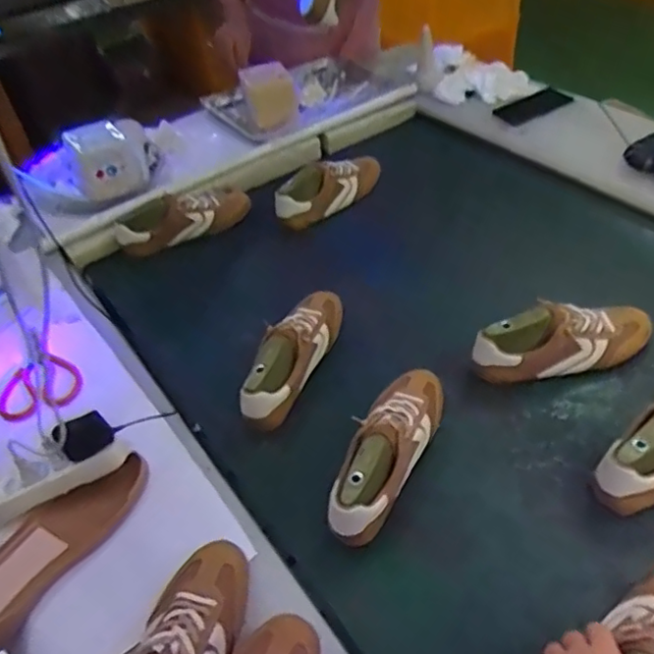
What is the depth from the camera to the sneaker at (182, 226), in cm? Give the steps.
Opposite edges: (115, 239), (247, 196)
True span parallel to the image plane ≈ 26.8 cm
Span in the image = sqrt((247 - 115)^2 + (239 - 196)^2) = 139 px
Focal length ≈ 600 px
Depth = focal length * true span / span in the image = 600 * 26.8 / 139 = 115.7 cm
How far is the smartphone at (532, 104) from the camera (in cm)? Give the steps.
Opposite edges: (492, 113), (573, 99)
True span parallel to the image plane ≈ 18.2 cm
Span in the image = sqrt((573 - 492)^2 + (113 - 99)^2) = 82 px
Depth = focal length * true span / span in the image = 600 * 18.2 / 82 = 133.2 cm
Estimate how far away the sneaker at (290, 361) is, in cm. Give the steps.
Opposite edges: (331, 291), (248, 421)
True span parallel to the image plane ≈ 22.2 cm
Span in the image = sqrt((331 - 248)^2 + (421 - 291)^2) = 154 px
Depth = focal length * true span / span in the image = 600 * 22.2 / 154 = 86.5 cm
